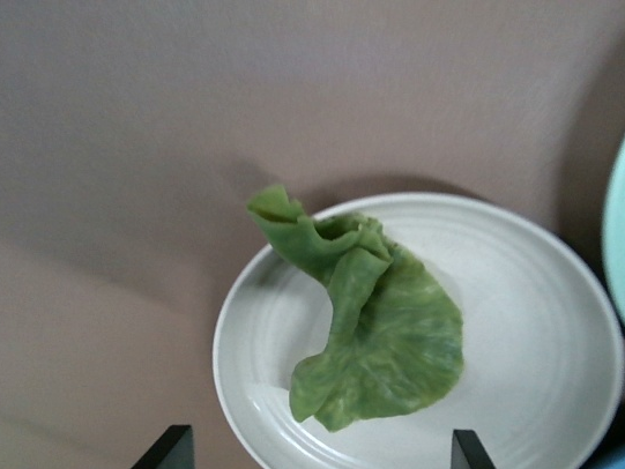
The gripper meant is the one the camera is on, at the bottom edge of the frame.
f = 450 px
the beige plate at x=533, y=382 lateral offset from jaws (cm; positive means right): +10
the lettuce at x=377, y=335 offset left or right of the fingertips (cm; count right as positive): +2
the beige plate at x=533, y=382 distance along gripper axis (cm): 7
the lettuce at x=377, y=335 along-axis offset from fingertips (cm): 6
